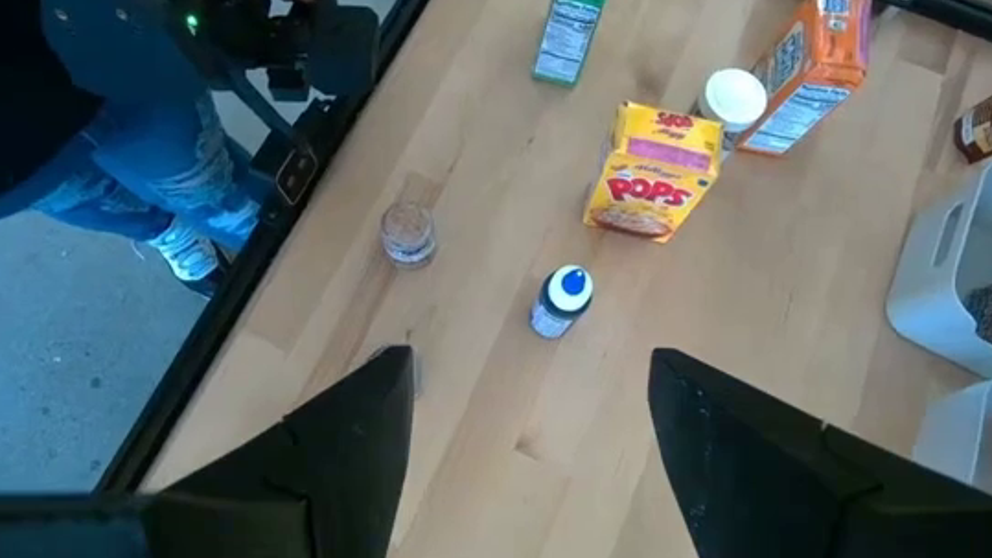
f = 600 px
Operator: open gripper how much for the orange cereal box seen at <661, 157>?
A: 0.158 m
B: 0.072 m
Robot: B
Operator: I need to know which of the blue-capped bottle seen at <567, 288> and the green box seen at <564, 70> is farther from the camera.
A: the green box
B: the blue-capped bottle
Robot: A
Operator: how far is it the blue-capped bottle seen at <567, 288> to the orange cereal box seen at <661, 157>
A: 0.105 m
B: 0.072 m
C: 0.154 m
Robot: A
